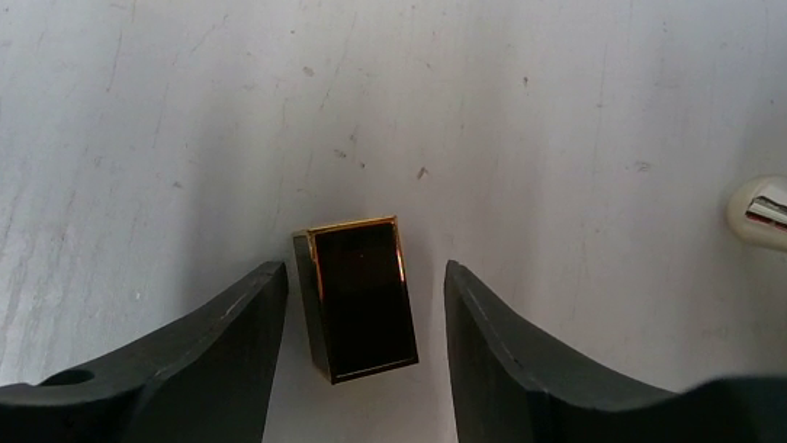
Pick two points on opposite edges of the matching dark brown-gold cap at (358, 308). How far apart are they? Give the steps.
Physical size ≈ 3.6 cm
Endpoints: (342, 222), (370, 373)
Apparent size = sqrt((370 - 342)^2 + (373 - 222)^2) = 154 px
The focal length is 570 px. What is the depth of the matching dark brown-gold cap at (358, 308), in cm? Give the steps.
Distance from the camera = focal length * physical size / apparent size = 570 * 3.6 / 154 = 13.3 cm
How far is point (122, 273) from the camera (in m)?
0.138
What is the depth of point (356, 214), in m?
0.158
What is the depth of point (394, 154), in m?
0.162
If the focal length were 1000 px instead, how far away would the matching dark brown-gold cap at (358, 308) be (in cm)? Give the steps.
Distance from the camera = focal length * physical size / apparent size = 1000 * 3.6 / 154 = 23.4 cm
